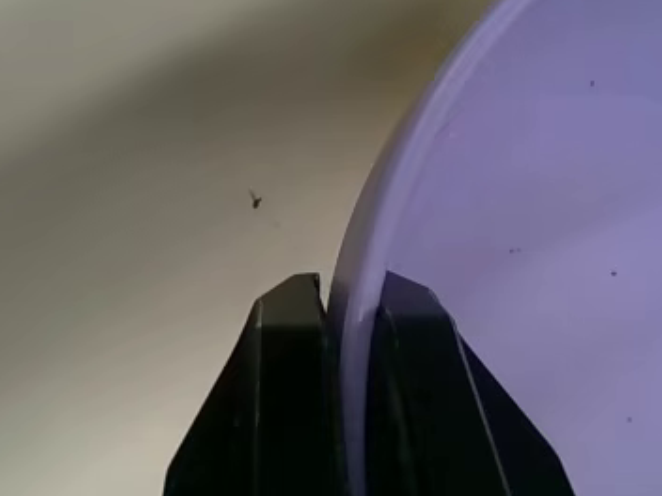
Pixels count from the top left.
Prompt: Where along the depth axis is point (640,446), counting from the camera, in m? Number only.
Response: 0.139

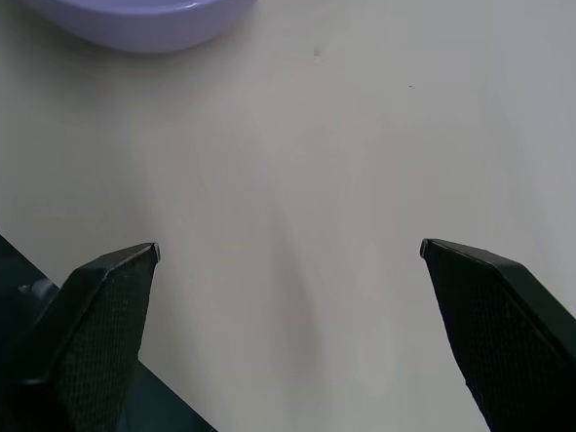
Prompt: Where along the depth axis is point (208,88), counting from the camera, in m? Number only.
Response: 0.191

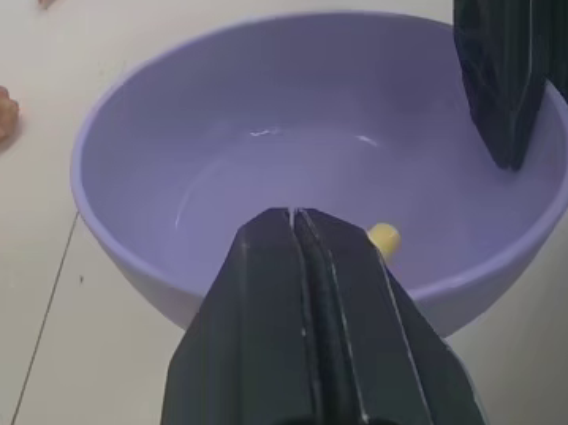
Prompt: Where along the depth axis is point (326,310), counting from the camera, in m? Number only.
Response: 0.068

